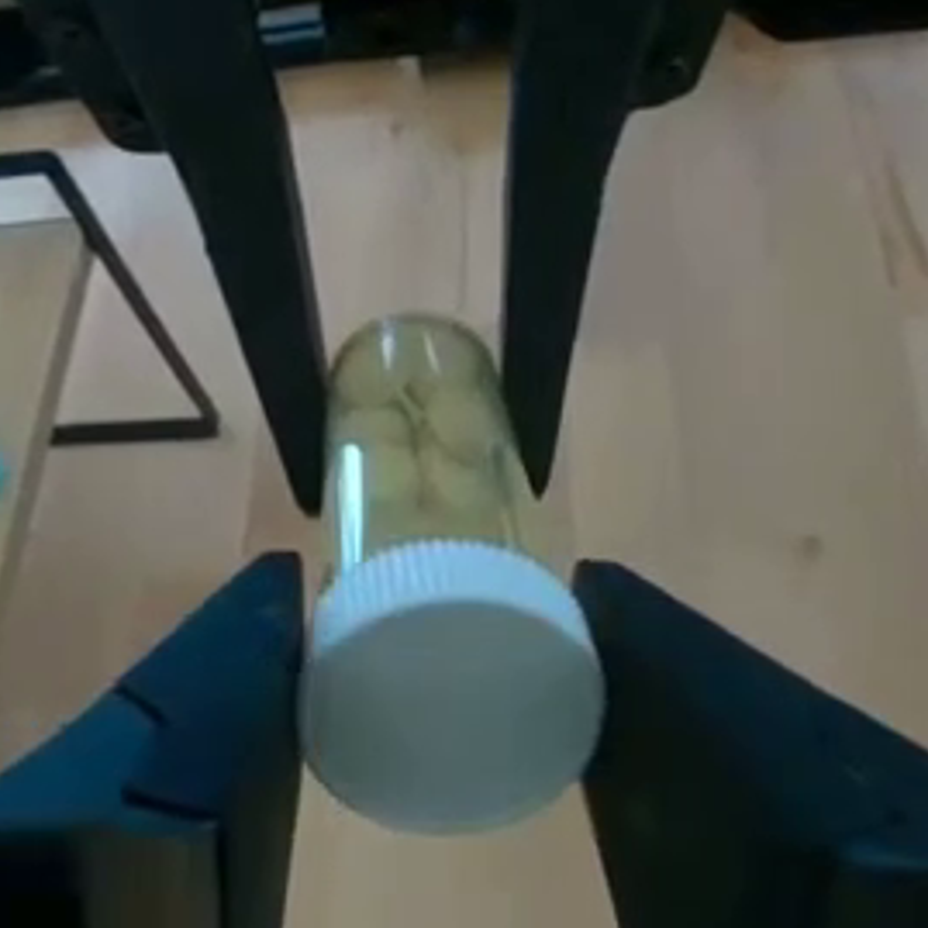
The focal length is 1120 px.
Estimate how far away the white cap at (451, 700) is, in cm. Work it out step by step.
True size ≈ 2.6 cm
Edge pixels: (451, 543), (451, 833)
Apparent size = 833 − 543 = 290 px
Depth = focal length × true size ÷ apparent size = 1120 × 2.6 ÷ 290 = 10.0 cm
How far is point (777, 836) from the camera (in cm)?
6.3
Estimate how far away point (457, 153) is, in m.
0.59
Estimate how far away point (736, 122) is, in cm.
55.9
